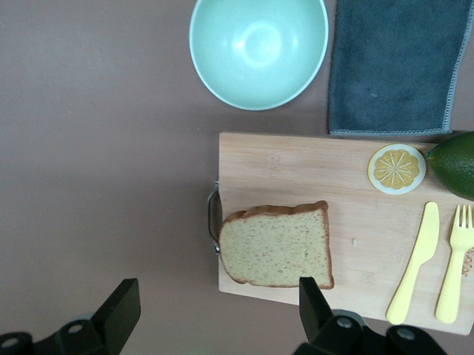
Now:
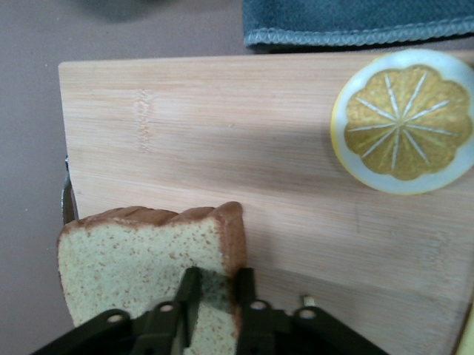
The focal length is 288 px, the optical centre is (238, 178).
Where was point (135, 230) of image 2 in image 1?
[276, 217]
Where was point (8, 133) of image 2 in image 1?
[164, 166]
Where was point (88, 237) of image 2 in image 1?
[244, 223]
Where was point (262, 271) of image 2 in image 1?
[333, 230]
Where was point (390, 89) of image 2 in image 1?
[391, 156]
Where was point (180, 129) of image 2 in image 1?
[295, 168]
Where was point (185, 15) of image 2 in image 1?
[295, 114]
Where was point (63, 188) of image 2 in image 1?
[209, 197]
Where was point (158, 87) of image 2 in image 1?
[284, 149]
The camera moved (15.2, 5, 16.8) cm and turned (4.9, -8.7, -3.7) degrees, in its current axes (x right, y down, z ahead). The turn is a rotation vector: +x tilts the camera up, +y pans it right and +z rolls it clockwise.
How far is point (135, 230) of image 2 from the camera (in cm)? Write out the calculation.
In image 1: (276, 217)
Lens distortion: small
With the camera's turn undone = (276, 217) rotated by (-4.9, 8.7, 3.7) degrees = (319, 248)
Disparity in x = 319 - 135 = 184 px
Pixels from centre = 319 - 238 = 81 px
Depth = (focal length * move right - pixels from centre * move ahead) / disparity = (288 * 15.2 - 81 * 16.8) / 184 = (4377.6 - 1360.8) / 184 = 3016.8 / 184 = 16.4 cm
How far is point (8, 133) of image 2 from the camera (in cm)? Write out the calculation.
In image 1: (164, 166)
Lens distortion: small
With the camera's turn undone = (164, 166) rotated by (-4.9, 8.7, 3.7) degrees = (209, 187)
Disparity in x = 209 - 8 = 201 px
Pixels from centre = 209 - 238 = -29 px
Depth = (focal length * move right - pixels from centre * move ahead) / disparity = (288 * 15.2 - (-29) * 16.8) / 201 = (4377.6 - (-487.2)) / 201 = 4864.8 / 201 = 24.2 cm
